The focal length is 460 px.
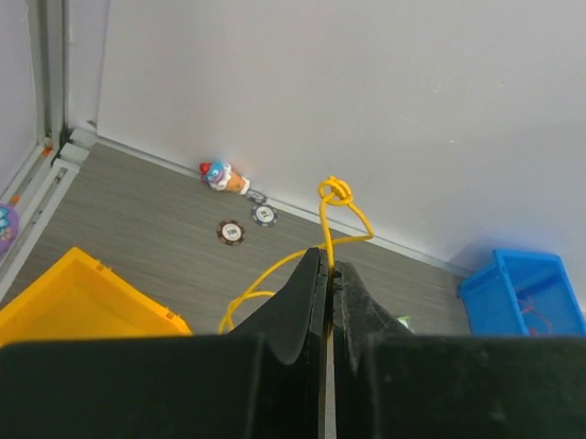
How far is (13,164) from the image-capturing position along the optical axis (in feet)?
2.037

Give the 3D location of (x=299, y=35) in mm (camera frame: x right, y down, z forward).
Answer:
(9, -203, 503)

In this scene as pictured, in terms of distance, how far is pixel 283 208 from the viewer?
72.7 centimetres

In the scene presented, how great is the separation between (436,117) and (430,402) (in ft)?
1.876

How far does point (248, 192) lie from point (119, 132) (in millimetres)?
201

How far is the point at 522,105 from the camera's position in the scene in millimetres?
522

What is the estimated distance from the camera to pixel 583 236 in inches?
27.43

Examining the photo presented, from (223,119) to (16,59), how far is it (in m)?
0.232

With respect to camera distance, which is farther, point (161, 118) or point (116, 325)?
point (161, 118)

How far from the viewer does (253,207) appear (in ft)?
2.318

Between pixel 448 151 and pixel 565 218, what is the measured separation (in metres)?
0.241

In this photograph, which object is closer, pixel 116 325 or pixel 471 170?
pixel 116 325

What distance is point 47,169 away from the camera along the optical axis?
0.647 metres

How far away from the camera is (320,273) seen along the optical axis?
121mm

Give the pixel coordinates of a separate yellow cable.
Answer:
(327, 226)

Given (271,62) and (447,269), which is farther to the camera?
(447,269)

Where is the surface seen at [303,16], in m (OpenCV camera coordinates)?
(0.012, -0.216, 0.483)

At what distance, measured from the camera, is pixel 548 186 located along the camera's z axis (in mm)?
621
